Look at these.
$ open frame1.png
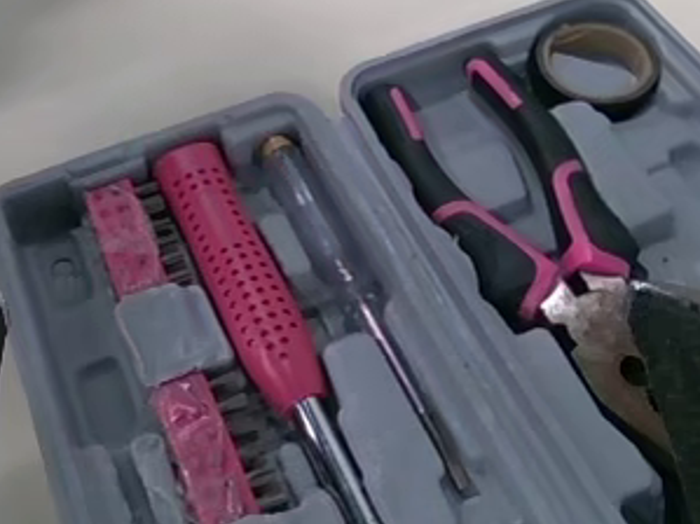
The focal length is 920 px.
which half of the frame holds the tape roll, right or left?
right
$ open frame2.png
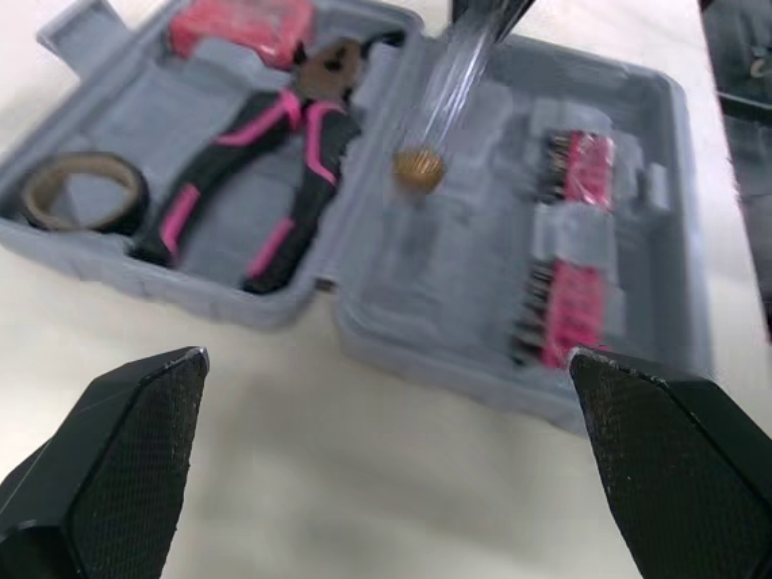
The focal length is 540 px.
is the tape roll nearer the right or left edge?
left
